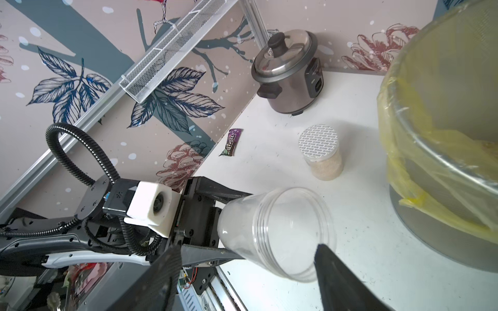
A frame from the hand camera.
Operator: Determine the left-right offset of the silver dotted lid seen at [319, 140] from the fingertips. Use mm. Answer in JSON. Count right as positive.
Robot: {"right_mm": 154}
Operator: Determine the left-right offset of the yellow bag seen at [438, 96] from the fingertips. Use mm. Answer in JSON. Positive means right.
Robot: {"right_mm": 292}
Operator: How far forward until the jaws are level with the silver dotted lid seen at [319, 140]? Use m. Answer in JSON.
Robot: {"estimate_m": 0.294}
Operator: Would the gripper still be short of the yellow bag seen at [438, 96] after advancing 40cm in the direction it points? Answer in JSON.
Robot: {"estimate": false}
